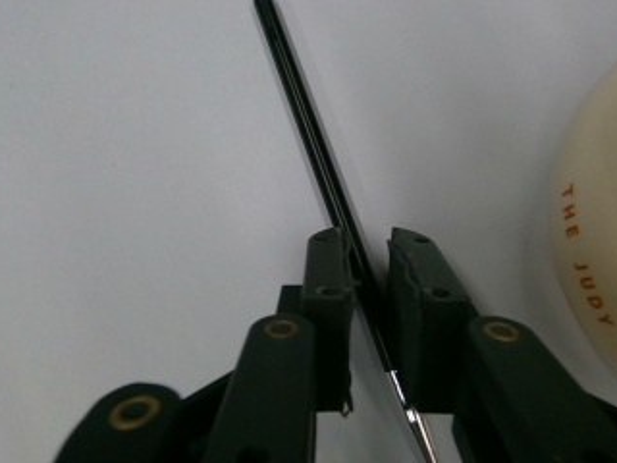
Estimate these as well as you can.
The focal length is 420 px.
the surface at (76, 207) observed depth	117 millimeters
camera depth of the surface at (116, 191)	118 millimeters
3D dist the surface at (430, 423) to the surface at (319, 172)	67 millimeters
